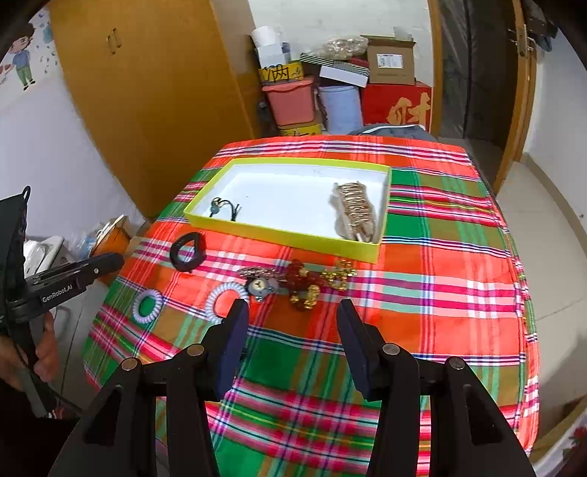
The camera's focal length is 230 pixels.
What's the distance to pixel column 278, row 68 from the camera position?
79.7 centimeters
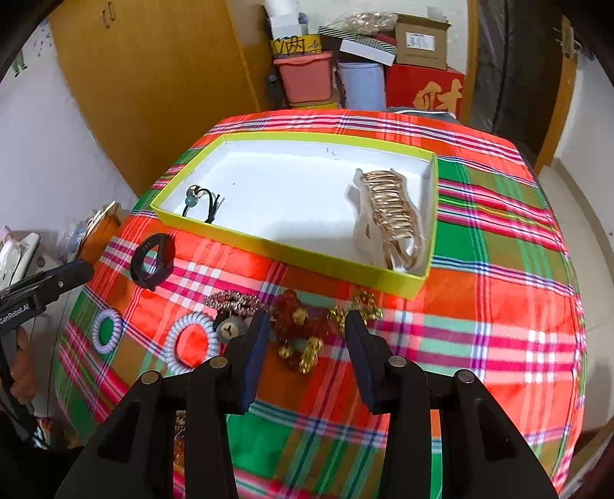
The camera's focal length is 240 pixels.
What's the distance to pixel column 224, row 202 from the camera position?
24.6 centimeters
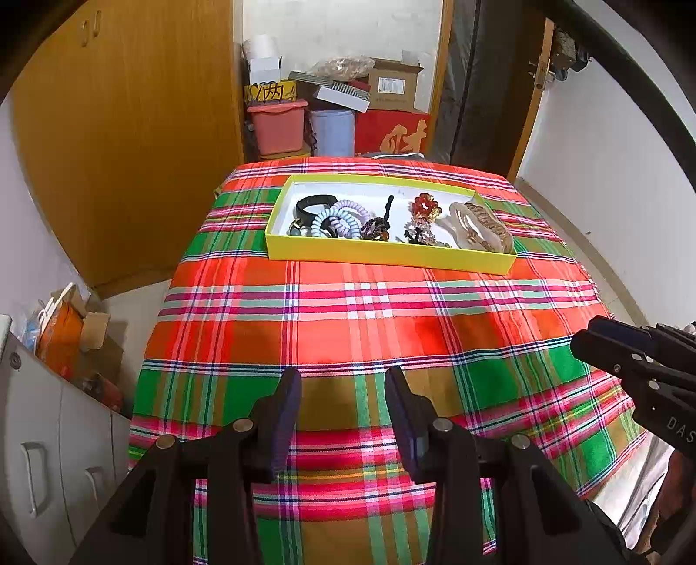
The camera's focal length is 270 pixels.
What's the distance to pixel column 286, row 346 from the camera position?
21.5 centimeters
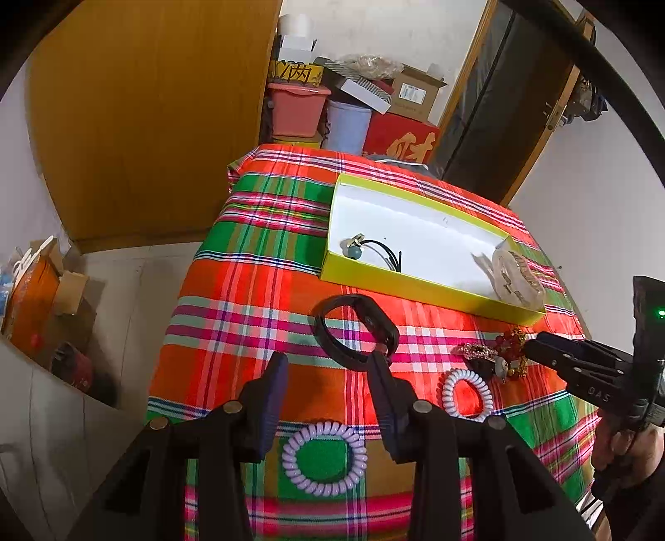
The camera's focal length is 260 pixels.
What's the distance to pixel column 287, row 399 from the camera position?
15.9 centimeters
